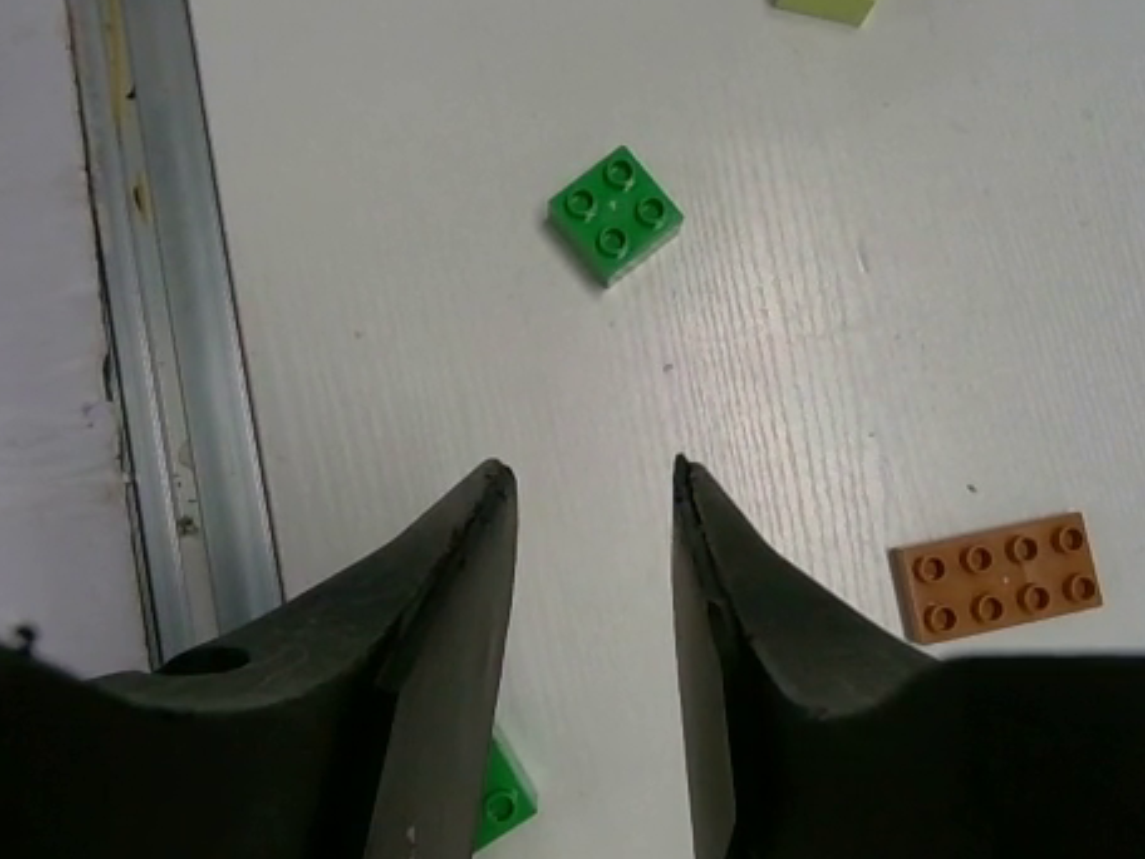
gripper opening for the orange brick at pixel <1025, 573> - 3 cm.
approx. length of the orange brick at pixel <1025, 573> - 6 cm.
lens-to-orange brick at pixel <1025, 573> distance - 32 cm.
